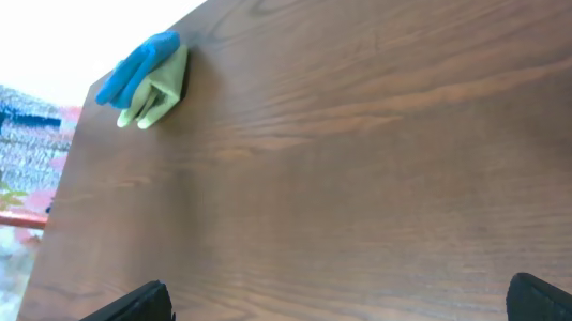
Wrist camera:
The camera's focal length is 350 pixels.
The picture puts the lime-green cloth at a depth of 56 cm.
